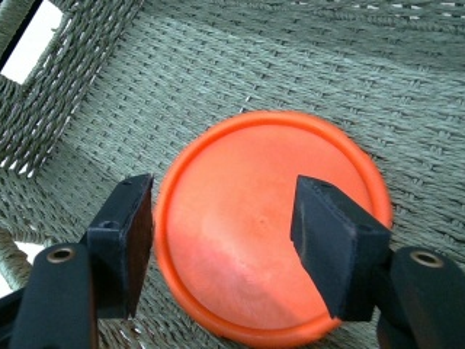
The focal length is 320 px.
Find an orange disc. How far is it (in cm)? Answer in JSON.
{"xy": [240, 282], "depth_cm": 20.0}
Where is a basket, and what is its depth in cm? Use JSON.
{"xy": [154, 67], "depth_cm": 31.7}
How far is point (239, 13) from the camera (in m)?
0.285
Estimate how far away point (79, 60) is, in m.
0.328
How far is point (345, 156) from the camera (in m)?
0.190
